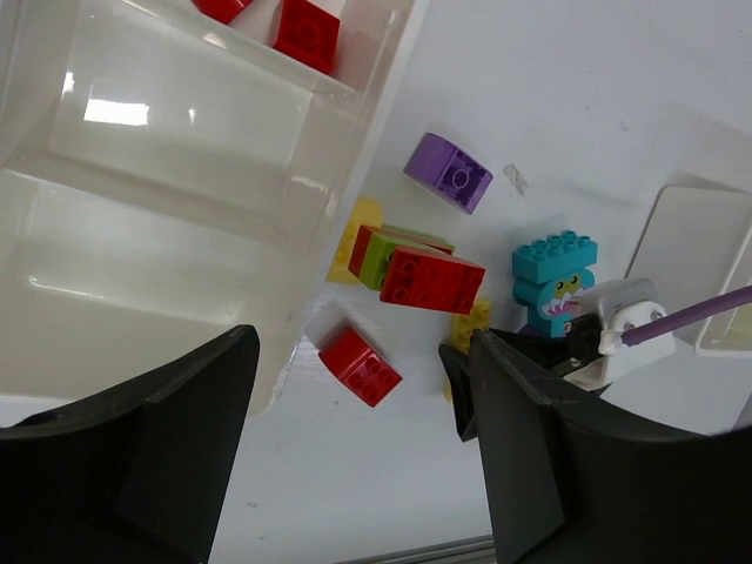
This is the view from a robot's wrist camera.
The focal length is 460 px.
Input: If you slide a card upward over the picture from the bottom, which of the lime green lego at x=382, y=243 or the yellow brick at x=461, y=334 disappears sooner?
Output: The yellow brick.
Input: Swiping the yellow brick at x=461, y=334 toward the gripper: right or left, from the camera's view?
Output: Left.
